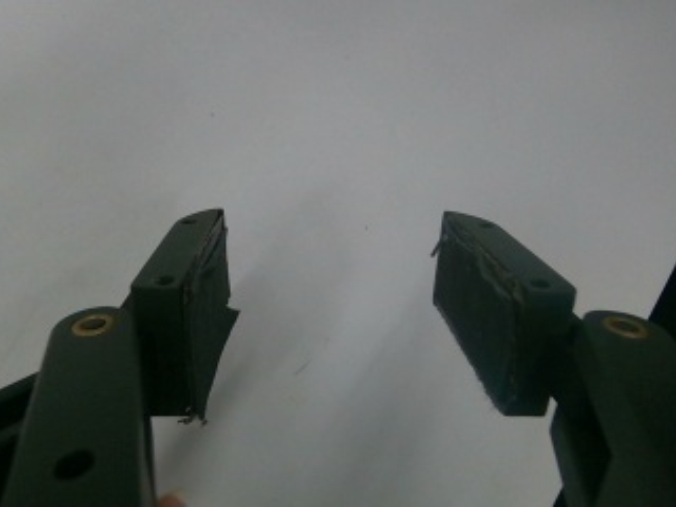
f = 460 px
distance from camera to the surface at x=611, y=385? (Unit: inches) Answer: 2.6 inches.
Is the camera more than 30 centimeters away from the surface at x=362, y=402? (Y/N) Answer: N
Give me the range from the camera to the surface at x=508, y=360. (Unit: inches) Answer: Looks like 3.3 inches.
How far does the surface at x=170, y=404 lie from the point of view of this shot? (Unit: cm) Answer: I'd estimate 7.7 centimeters.
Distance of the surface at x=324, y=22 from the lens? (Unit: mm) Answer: Estimated at 169 millimeters.
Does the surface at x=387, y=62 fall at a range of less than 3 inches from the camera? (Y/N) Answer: N
